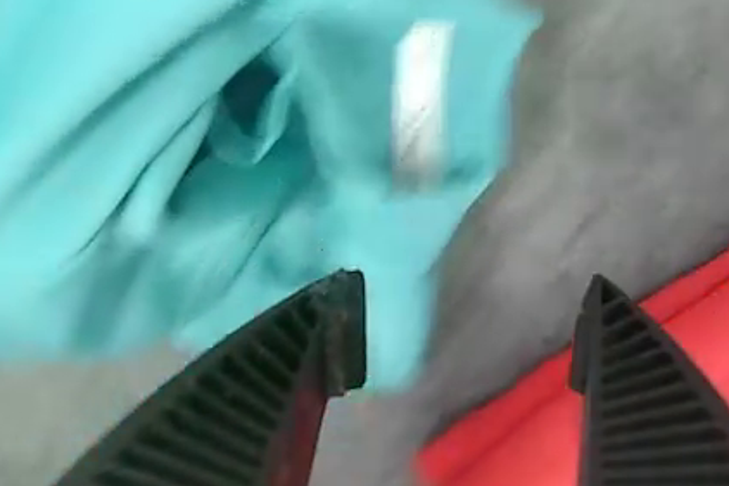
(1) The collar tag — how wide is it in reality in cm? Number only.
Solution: 1.5
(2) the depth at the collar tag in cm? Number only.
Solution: 21.1
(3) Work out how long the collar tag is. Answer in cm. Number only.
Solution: 4.7
